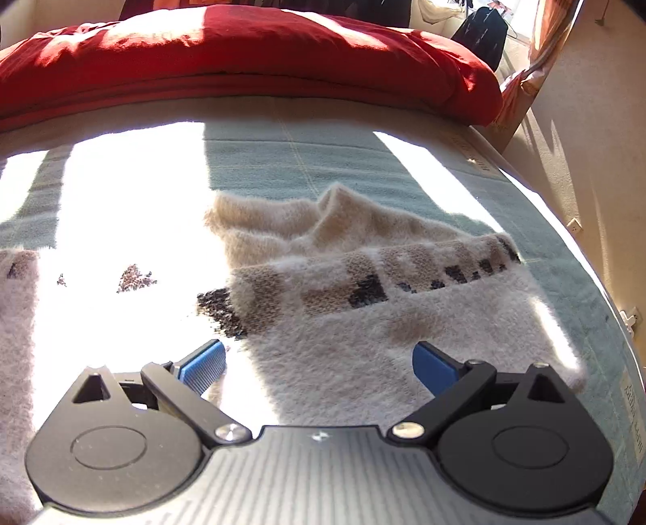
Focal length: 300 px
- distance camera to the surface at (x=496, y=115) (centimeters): 64
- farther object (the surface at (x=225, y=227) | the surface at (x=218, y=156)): surface at (x=218, y=156)
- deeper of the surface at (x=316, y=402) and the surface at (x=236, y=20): surface at (x=236, y=20)
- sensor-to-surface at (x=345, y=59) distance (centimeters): 44
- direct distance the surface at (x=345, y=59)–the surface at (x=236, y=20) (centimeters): 23
